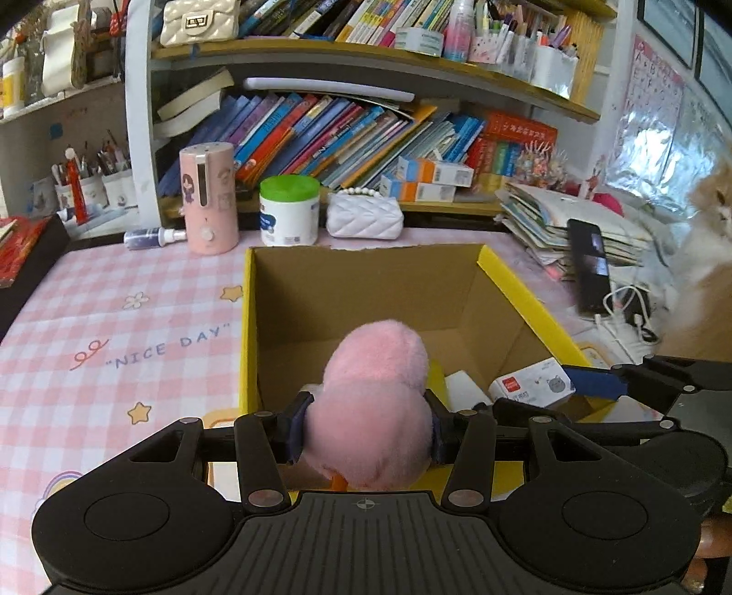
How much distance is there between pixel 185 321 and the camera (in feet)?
1.211

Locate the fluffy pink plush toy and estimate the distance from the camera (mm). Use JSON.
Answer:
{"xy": [370, 412], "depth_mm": 110}

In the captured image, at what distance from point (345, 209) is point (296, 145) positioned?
0.587 feet

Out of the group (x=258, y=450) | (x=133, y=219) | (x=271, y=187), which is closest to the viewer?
(x=258, y=450)

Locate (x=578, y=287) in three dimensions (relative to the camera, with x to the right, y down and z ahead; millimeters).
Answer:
(332, -45, 465)

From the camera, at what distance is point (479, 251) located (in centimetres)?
34.6

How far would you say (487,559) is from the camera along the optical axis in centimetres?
4.2

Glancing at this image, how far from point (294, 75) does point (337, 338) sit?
49.7cm

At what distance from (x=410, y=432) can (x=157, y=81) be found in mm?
630

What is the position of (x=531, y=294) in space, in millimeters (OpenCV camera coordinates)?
(144, -19, 277)

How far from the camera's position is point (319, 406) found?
0.118 m

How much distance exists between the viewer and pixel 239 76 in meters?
0.472

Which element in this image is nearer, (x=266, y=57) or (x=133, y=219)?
(x=266, y=57)

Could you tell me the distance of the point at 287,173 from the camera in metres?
0.597

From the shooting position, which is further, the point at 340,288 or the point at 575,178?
the point at 575,178

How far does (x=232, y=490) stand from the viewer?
0.230m

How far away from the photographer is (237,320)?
1.256 feet

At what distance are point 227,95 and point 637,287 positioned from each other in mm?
803
